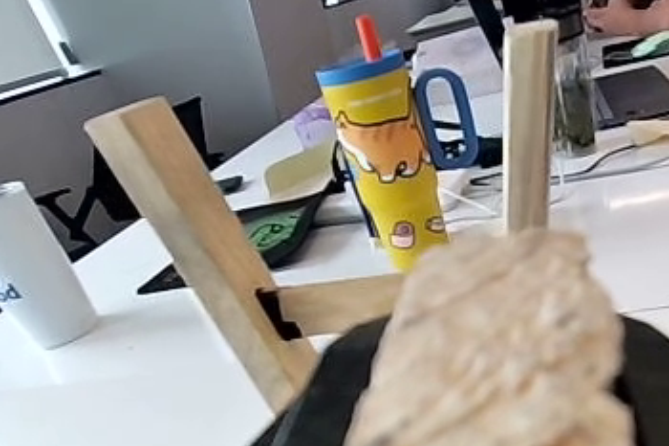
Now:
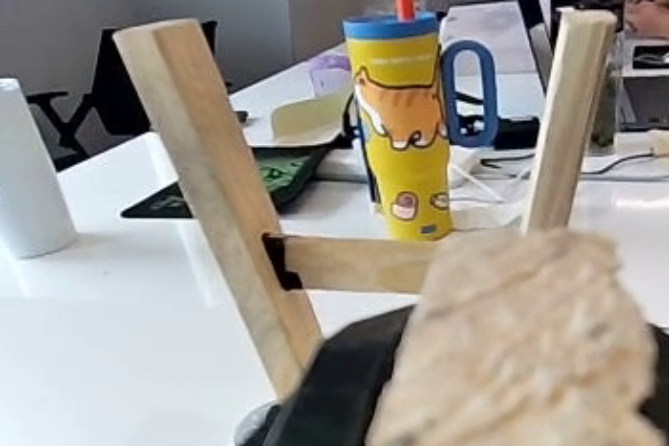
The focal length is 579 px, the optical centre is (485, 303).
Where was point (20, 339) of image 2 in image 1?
[58, 423]
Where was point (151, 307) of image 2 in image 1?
[177, 372]
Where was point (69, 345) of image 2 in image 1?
[105, 421]
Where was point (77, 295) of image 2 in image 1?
[106, 374]
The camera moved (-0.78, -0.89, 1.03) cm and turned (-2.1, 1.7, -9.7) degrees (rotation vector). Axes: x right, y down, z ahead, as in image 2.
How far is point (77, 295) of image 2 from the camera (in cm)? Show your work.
In image 1: (106, 374)
Lens distortion: small
Corrected for the turn = (106, 374) rotated by (2.1, -1.7, 9.7) degrees = (77, 286)
Parallax in y = 286 - 295 = -9 px, too small to triangulate
Depth by eye: about 49.5 cm
